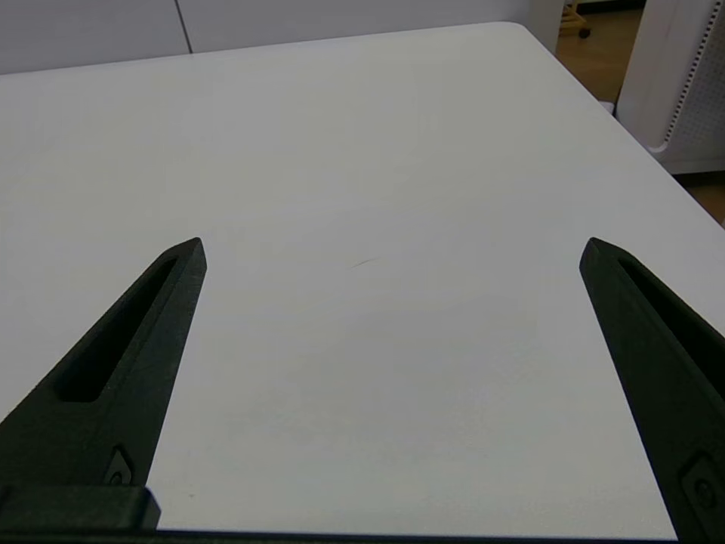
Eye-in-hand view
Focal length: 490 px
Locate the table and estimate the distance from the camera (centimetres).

x=316, y=151, 45.2 centimeters

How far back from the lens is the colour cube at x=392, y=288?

Not in this picture.

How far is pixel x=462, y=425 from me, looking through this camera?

26.9 centimeters.

